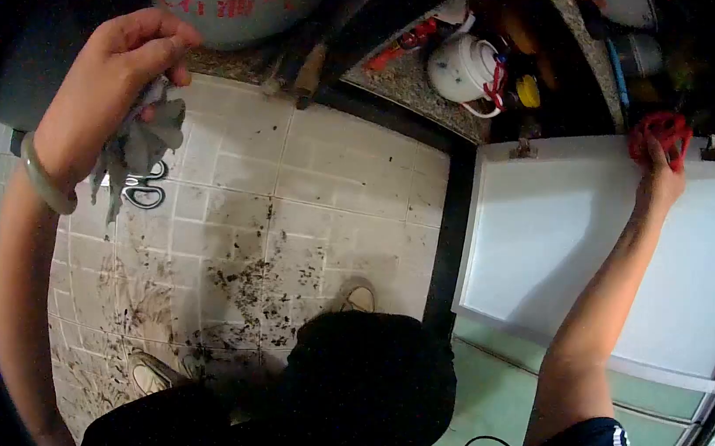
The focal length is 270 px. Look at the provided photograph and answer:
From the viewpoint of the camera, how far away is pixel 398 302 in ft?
1.992

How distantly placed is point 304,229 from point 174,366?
0.391 metres

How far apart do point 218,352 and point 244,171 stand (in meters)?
0.344

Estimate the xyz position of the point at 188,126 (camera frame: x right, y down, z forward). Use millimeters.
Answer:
(-289, -162, 368)

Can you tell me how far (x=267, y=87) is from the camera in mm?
409

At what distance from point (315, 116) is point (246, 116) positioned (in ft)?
0.438

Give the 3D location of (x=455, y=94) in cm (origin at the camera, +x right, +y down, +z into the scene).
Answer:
(16.1, -22.0, 39.6)

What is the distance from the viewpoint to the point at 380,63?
373 mm

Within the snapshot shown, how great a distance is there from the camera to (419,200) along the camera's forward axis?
0.610 m

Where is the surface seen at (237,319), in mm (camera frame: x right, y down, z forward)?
(-227, 177, 442)

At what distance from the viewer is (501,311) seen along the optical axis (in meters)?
0.428

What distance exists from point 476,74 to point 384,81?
14.8cm

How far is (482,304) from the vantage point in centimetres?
46.7

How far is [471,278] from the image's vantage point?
49.8 centimetres

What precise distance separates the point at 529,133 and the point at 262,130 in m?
0.488

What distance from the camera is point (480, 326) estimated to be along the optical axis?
46.5 centimetres

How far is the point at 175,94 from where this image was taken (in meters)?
0.349
